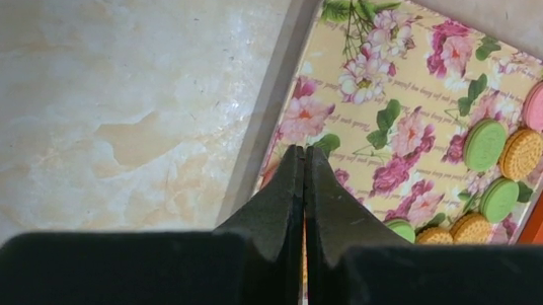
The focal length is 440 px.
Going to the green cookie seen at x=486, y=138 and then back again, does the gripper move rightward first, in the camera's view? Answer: yes
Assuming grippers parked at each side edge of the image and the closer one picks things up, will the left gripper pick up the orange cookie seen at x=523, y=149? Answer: no
